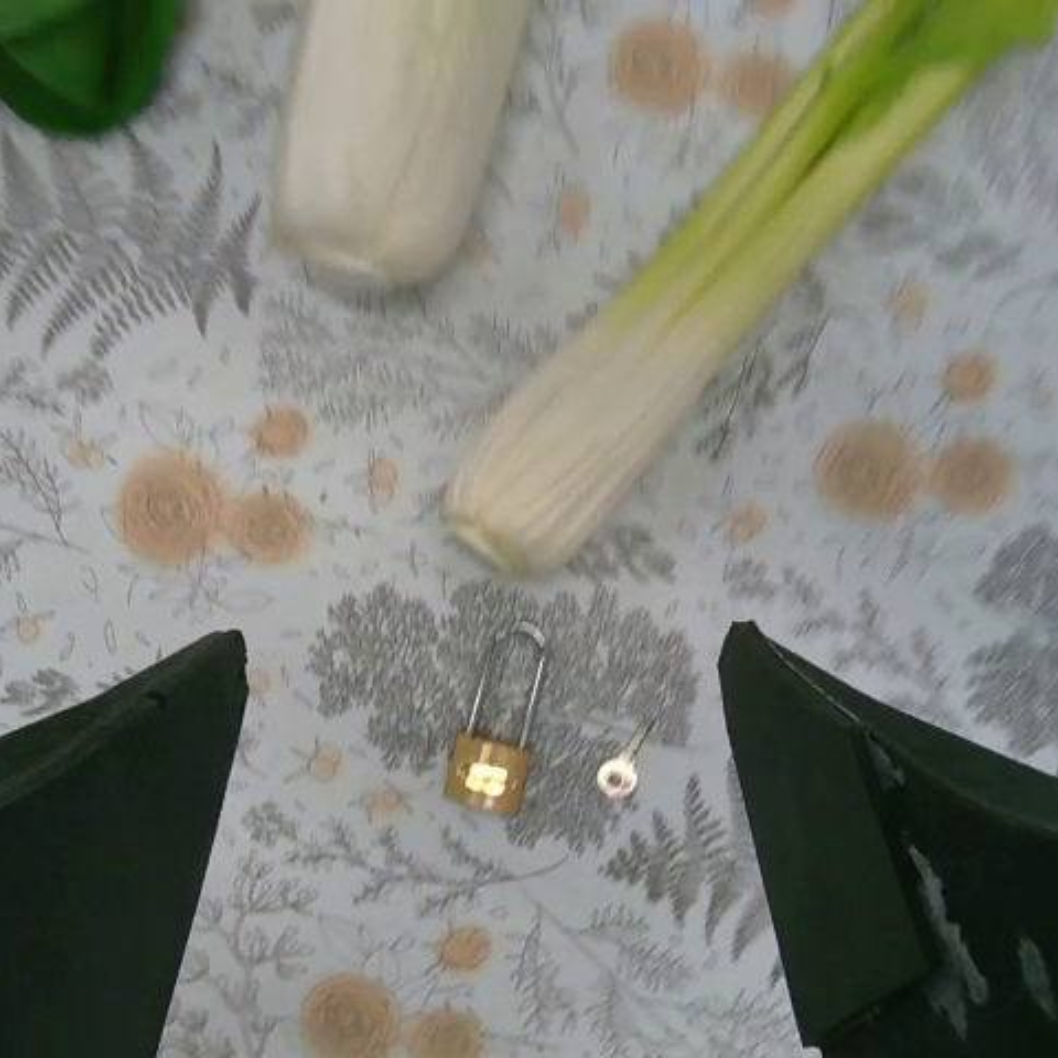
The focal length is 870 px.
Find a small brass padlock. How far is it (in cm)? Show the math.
Location: (488, 770)
Edge pixels: (479, 811), (524, 622)
Span in pixels = √((524 - 479)² + (811 - 622)²) = 194 px
Physical span ≈ 7.5 cm
Depth = focal length × physical span / span in pixels = 870 × 7.5 / 194 = 33.6 cm
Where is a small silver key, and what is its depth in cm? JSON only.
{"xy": [616, 776], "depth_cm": 34.4}
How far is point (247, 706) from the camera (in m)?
0.349
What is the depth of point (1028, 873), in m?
0.064
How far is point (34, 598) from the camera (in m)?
0.352
